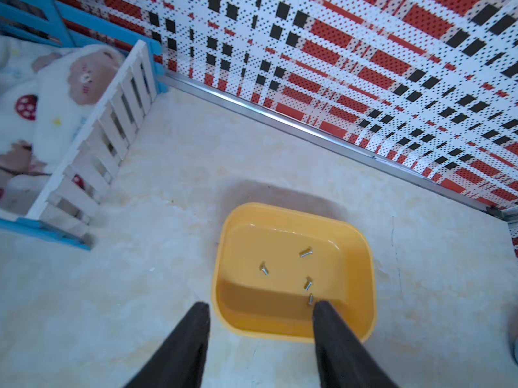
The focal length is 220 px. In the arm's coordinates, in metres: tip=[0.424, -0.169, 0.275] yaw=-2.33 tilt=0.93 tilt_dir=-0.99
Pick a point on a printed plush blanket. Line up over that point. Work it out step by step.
Printed plush blanket: at (23, 91)
Going straight down, the gripper lands at: (208, 301)
Offset right in the picture ≈ -0.263 m
Offset up in the picture ≈ 0.236 m
Picture right, in the arm's axes = (cos(yaw), sin(yaw)) = (cos(-2.33), sin(-2.33)) = (-0.688, -0.725)
Picture up, in the arm's axes = (-sin(yaw), cos(yaw)) = (0.725, -0.688)
Move = offset right × picture right + offset up × picture up = -0.263 × (-0.688, -0.725) + 0.236 × (0.725, -0.688) = (0.352, 0.028) m
Target = tip + move = (0.424, -0.169) + (0.352, 0.028) = (0.776, -0.141) m
Distance to move = √(0.352² + 0.028²) = 0.353 m
Already lined up (within 0.02 m)? 0.353 ≥ 0.02, so no
